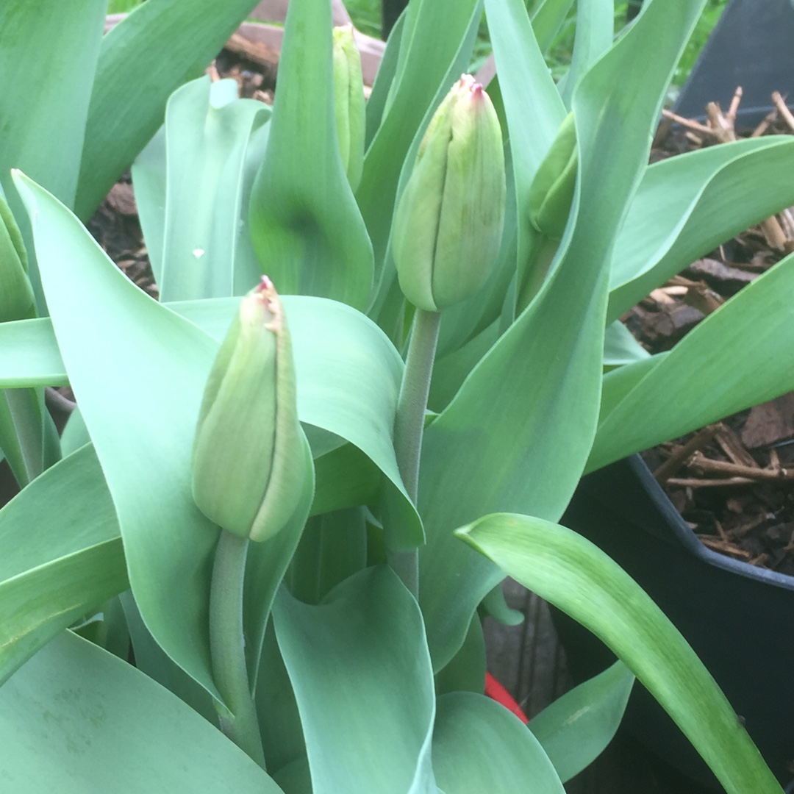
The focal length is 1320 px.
required jaw opening for the tulip bud at <250, 425>:
2.1 cm
the green stem at <414, 428> width estimate:
0.8 cm
the broad green leaf at <144, 425> depth estimate:
30.3 cm
the tulip bud at <250, 425> maximum length:
5.4 cm
the green stem at <414, 428> ↔ the tulip bud at <250, 425> distance:
8.7 cm
the tulip bud at <250, 425> camera range:
27.2 cm
